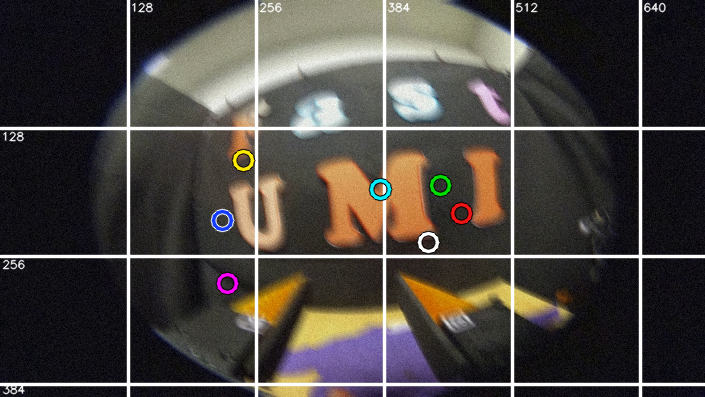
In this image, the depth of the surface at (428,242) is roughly 591 millimetres.
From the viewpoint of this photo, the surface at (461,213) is 564 millimetres away.
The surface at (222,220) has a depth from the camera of 735 millimetres.
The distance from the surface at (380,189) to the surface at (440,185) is 220 millimetres.
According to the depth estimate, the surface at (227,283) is 730 millimetres from the camera.
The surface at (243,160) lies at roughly 741 millimetres from the camera.
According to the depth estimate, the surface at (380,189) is 603 millimetres from the camera.
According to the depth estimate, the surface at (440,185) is 570 millimetres from the camera.
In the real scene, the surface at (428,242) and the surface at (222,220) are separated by 968 millimetres, point to point.
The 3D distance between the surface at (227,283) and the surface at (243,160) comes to 795 millimetres.
